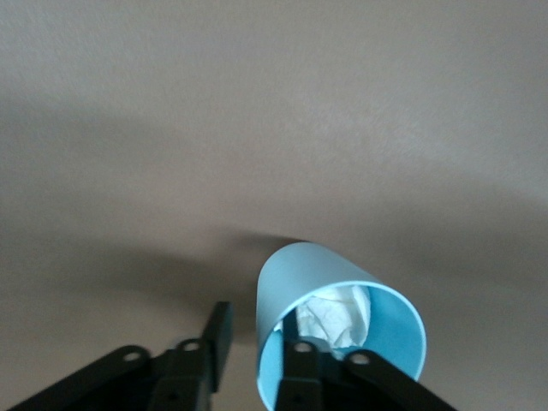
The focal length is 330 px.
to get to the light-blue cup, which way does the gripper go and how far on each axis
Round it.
2 centimetres to the right, 3 centimetres up and 0 centimetres back from the fingertips.
